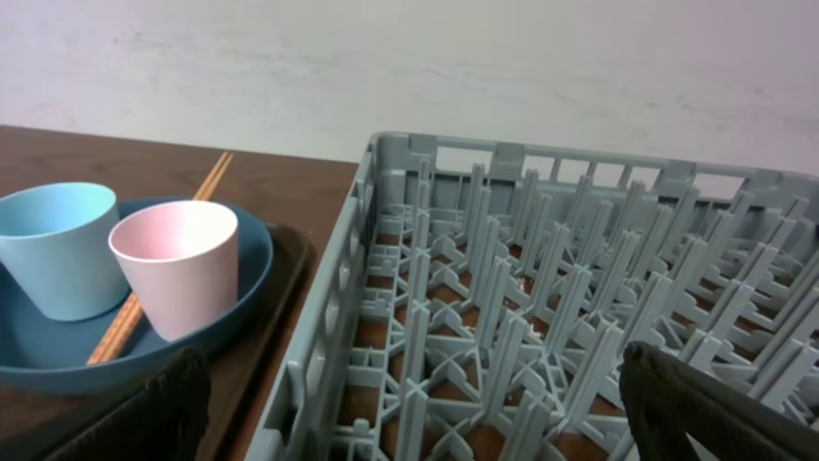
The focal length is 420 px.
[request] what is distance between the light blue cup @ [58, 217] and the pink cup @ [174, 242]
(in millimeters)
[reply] roughly 89 millimetres
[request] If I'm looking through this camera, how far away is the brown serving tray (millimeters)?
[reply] roughly 251 millimetres
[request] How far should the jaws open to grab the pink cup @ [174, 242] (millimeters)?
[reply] roughly 71 millimetres
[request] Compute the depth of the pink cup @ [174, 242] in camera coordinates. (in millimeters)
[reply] roughly 304 millimetres
